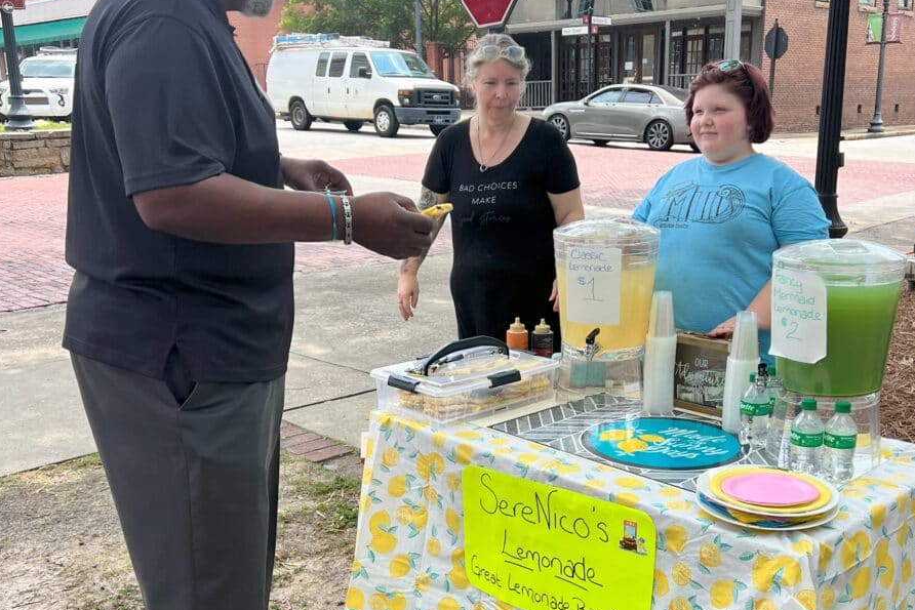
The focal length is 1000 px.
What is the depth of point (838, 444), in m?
2.26
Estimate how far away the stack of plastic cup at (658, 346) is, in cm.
268.6
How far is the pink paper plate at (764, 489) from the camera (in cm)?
211.7
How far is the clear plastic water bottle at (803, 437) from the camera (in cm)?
225.0
